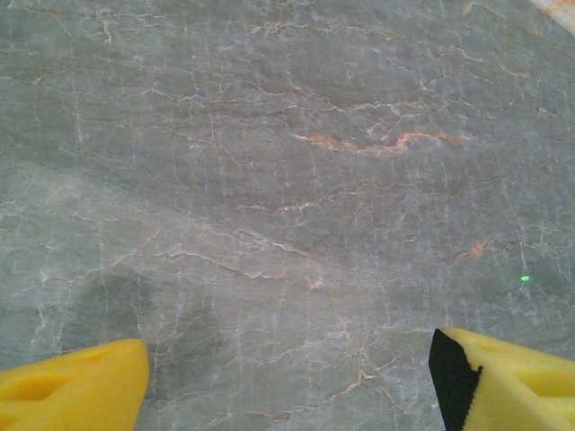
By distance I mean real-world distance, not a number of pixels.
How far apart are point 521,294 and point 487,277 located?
44 mm

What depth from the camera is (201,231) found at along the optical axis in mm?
207

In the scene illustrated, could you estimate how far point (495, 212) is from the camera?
31.9 centimetres

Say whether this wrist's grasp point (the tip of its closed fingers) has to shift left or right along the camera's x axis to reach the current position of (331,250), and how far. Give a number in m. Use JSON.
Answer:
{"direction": "right", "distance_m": 0.032}

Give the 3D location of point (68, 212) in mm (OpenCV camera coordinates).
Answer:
(-111, -2, 181)

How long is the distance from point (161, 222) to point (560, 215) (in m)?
0.39

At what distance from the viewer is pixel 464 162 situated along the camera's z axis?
0.32 meters

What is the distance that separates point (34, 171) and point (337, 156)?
0.19m

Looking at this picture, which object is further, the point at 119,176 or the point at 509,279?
the point at 509,279

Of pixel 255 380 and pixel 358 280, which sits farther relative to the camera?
pixel 358 280

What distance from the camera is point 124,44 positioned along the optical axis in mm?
211

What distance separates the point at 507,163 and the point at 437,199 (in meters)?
0.11

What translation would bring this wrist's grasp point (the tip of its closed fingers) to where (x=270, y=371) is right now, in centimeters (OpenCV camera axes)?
(-0.8, 5.6, 11.3)

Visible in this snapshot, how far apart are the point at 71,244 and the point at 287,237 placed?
0.12 metres

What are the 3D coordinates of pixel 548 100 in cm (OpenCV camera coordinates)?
(30.1, -13.2, 39.7)

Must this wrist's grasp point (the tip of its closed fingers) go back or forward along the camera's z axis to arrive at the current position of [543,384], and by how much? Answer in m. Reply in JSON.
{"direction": "back", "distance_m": 0.022}

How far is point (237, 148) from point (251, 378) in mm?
139

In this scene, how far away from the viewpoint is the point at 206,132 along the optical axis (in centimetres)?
22.1

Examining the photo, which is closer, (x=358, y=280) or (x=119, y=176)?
(x=119, y=176)

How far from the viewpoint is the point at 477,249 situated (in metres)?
0.30

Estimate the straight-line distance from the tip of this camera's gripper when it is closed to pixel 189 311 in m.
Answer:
0.12

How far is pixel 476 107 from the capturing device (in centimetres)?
34.0

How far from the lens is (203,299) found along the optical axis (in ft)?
0.66

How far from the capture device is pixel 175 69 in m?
0.22

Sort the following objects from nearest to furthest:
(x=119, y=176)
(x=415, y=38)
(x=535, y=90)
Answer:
(x=119, y=176), (x=415, y=38), (x=535, y=90)

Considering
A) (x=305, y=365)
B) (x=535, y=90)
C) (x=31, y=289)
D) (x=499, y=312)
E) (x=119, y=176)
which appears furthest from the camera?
(x=535, y=90)

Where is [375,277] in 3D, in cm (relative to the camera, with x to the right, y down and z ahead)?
(6.6, 4.3, 25.1)
